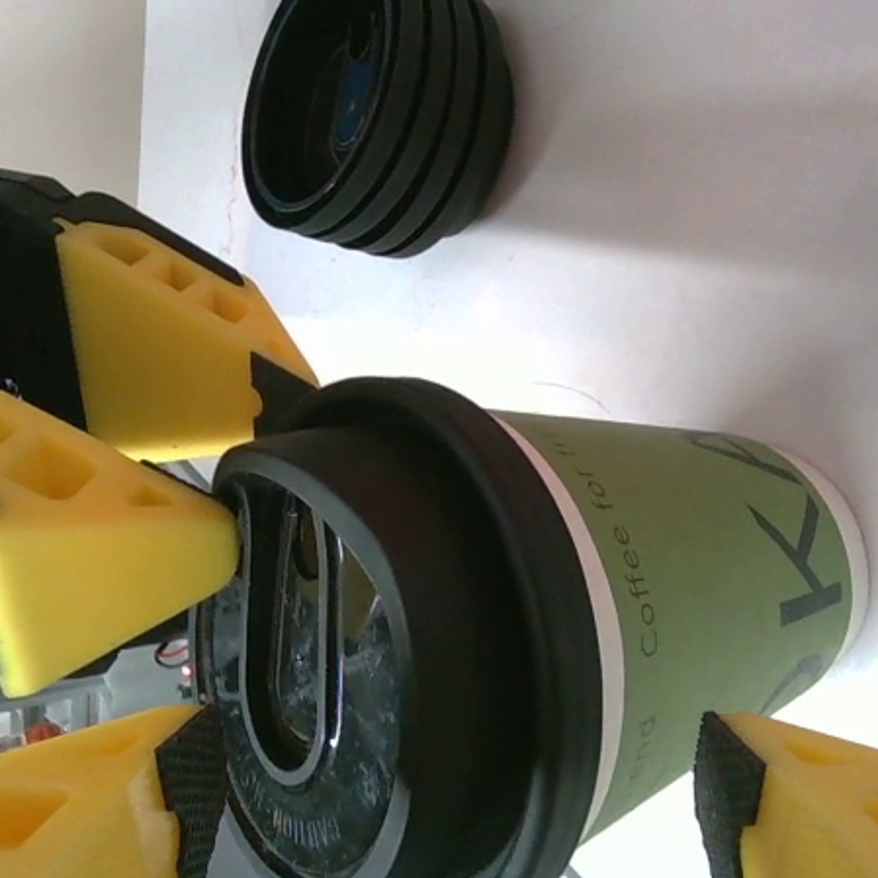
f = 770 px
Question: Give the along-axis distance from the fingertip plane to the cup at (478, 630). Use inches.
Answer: 0.3 inches

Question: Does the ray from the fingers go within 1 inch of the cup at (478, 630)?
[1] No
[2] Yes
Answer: 2

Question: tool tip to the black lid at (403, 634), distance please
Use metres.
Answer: 0.016 metres

